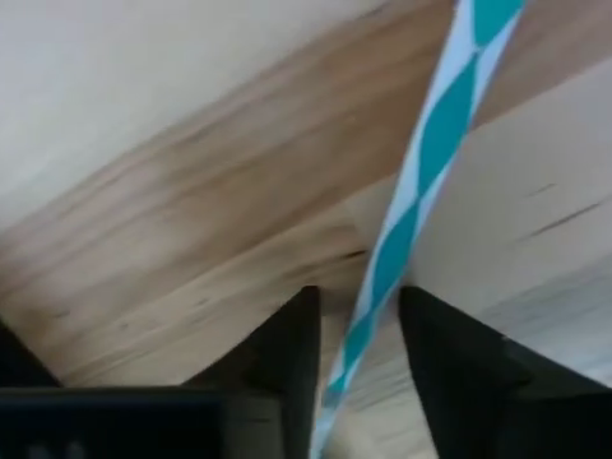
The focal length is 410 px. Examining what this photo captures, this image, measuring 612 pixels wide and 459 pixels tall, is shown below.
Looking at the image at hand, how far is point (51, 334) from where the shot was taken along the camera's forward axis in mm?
116

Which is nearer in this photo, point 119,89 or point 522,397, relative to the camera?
point 522,397

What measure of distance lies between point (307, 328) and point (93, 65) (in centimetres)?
7.0

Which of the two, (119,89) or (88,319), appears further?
(88,319)

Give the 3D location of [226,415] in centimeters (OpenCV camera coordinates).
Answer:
(-0.7, 1.6, 3.6)

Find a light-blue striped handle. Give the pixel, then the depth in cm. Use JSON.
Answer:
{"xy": [417, 172], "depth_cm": 8.7}

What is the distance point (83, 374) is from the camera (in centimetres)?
12.0

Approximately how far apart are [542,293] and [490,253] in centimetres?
1.7

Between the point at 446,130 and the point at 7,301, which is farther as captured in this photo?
the point at 7,301

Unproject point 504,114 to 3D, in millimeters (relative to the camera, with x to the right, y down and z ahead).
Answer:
(40, -23, 81)

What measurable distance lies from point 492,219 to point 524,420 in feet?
0.157

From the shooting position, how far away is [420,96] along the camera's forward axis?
3.21 inches

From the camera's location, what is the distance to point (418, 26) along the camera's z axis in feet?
0.253

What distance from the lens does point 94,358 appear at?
0.118 meters

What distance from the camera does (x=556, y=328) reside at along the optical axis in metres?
0.097

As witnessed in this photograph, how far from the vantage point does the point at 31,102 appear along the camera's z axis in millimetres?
92

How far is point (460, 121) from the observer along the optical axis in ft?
0.270
